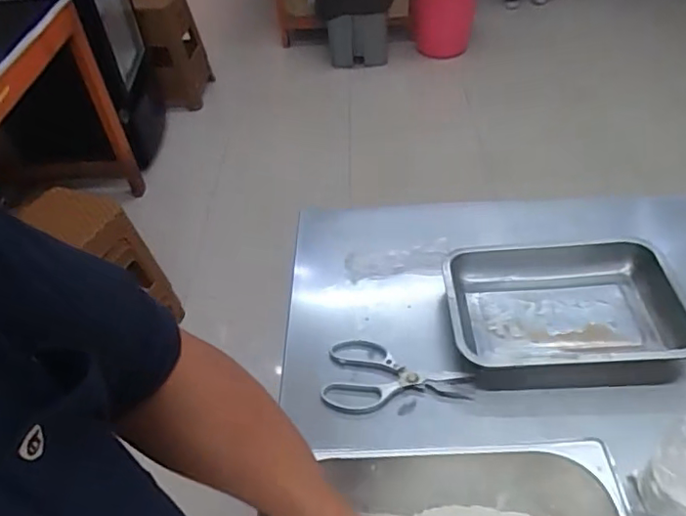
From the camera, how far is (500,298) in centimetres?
83.8

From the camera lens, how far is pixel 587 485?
1.681ft

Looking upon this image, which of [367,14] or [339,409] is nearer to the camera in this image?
[339,409]

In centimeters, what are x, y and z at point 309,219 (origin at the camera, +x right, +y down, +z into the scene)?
(-6.8, -7.7, 112.0)

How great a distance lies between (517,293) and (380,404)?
0.909ft

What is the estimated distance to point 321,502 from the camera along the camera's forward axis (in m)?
0.438

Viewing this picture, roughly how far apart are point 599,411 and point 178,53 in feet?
7.452

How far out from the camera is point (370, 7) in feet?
8.289

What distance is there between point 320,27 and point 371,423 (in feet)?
7.768

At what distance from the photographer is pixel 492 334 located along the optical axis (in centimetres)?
79.5

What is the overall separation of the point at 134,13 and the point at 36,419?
225.8cm

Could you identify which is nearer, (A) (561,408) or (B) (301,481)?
(B) (301,481)

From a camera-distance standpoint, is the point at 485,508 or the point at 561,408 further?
the point at 561,408

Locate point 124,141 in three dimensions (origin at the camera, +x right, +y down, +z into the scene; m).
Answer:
(-0.839, -0.448, 2.131)

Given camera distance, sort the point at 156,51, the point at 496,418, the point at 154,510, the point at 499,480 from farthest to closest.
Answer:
the point at 156,51, the point at 496,418, the point at 499,480, the point at 154,510

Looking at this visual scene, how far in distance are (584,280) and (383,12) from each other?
2095mm

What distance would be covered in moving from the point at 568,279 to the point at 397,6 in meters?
2.049

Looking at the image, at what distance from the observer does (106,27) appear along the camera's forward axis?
2027mm

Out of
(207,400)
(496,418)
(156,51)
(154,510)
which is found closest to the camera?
(154,510)

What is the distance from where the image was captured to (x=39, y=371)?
26.4cm

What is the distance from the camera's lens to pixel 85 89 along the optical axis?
2012mm

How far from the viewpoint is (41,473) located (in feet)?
0.828

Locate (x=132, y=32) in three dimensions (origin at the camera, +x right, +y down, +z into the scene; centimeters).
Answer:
(-82.3, -88.0, 216.8)
